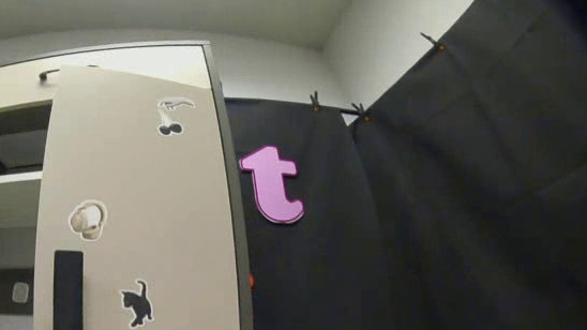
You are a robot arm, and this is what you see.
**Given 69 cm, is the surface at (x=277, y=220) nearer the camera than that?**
no

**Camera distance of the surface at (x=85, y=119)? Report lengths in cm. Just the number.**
43.0

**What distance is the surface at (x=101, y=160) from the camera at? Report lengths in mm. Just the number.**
406

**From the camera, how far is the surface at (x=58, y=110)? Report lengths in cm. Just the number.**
41.4

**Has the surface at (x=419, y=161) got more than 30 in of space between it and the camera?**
yes

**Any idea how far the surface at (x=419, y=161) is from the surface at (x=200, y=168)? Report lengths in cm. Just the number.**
93.7

